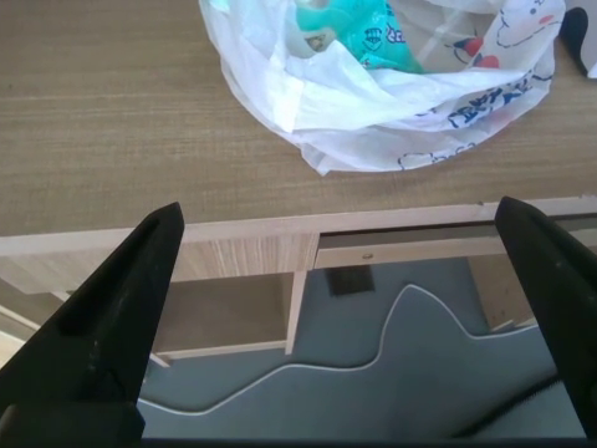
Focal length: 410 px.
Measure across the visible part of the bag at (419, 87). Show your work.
Actual span: about 27.1 cm
Endpoints: (230, 87), (549, 87)
Apparent span = 549 - 230 = 319 px
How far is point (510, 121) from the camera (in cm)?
33.9
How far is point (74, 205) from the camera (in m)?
0.282
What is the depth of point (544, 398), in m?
0.926
